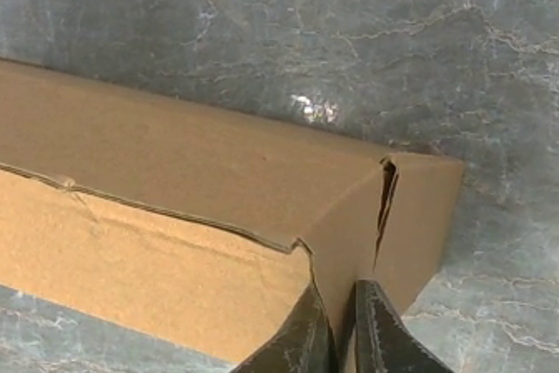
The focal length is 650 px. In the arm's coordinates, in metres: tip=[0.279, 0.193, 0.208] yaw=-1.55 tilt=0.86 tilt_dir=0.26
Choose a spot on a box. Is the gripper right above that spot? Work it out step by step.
Box: at (102, 200)
Where the gripper would land: (344, 293)
Offset right in the image ≈ -0.060 m
Offset up in the image ≈ 0.021 m
Image right, in the arm's axes = (cos(yaw), sin(yaw)) = (cos(-1.55), sin(-1.55)) = (0.021, -1.000)
Image up, in the arm's axes = (-sin(yaw), cos(yaw)) = (1.000, 0.021)
Move = offset right × image right + offset up × image up = -0.060 × (0.021, -1.000) + 0.021 × (1.000, 0.021) = (0.020, 0.060) m
Target = tip + move = (0.279, 0.193) + (0.020, 0.060) = (0.299, 0.253) m
Length of the move = √(0.020² + 0.060²) = 0.063 m
Lined up (within 0.02 m)? 0.063 ≥ 0.02, so no
